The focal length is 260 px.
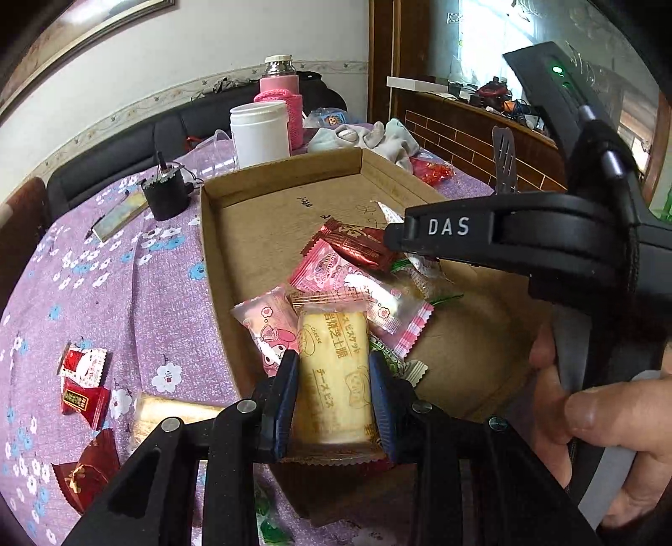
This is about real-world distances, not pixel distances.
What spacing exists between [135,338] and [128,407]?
5.9 centimetres

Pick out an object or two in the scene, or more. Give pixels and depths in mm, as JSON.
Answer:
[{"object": "purple tablecloth", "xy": [126, 294], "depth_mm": 188}, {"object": "yellow biscuit packet", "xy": [334, 378], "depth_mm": 114}]

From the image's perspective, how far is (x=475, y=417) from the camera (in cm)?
12.1

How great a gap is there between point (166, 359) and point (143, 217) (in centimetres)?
25.9

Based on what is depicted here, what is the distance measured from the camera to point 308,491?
0.334 feet

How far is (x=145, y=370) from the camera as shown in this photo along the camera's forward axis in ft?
0.473

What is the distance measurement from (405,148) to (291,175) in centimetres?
18.3

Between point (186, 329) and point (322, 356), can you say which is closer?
point (322, 356)

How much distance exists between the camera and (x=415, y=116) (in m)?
0.968

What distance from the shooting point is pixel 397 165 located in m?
0.256

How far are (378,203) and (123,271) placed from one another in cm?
28.9

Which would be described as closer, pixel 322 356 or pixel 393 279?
pixel 322 356

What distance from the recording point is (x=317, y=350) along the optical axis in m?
0.123

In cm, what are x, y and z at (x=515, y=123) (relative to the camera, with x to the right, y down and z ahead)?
(59.5, -54.1, 54.5)

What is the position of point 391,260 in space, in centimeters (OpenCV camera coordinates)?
(4.2, -2.1, 18.2)

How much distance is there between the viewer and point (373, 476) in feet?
0.350

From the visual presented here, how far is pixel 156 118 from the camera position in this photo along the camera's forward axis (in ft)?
2.898

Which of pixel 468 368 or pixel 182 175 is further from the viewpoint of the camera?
pixel 182 175
